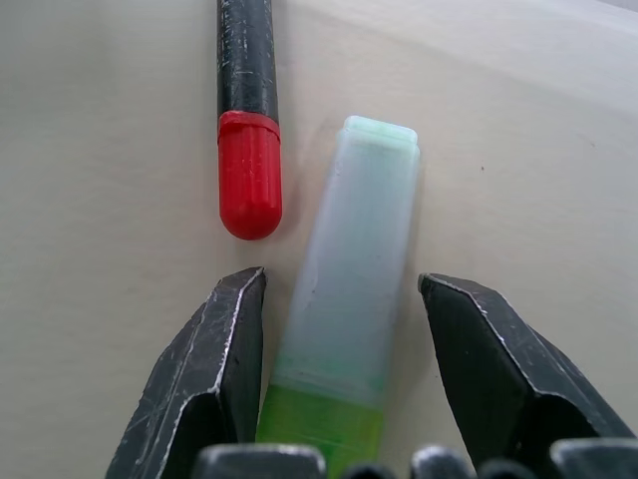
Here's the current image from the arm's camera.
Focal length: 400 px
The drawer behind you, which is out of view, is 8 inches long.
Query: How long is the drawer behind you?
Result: 8 inches
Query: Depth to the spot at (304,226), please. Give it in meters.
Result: approximately 0.115 metres
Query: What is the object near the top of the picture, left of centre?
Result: It is a pen or marker with a black body and a rounded red end.
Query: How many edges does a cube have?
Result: 12 edges
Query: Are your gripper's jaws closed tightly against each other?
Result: No, there is a wide gap between my gripper's jaws.
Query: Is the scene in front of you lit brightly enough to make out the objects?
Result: Yes, soft, even light makes the objects easy to make out.
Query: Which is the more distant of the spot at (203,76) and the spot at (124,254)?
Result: the spot at (203,76)
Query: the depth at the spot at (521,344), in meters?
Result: approximately 0.065 metres
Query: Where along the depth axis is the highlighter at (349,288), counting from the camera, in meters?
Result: approximately 0.095 metres
